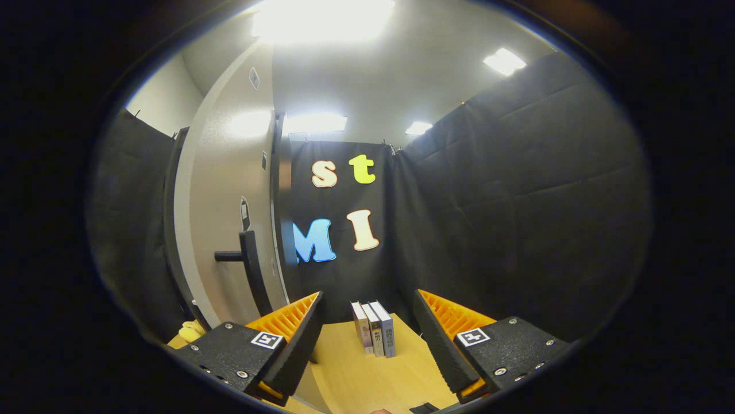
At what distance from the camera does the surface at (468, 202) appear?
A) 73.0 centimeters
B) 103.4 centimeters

A) 73.0 centimeters

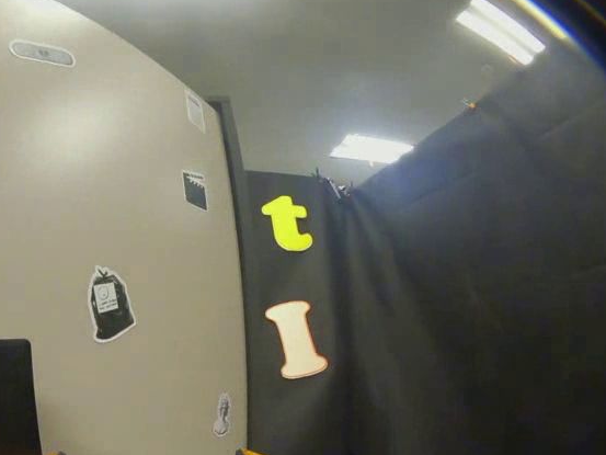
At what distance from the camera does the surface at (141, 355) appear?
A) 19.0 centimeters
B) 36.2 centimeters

A) 19.0 centimeters

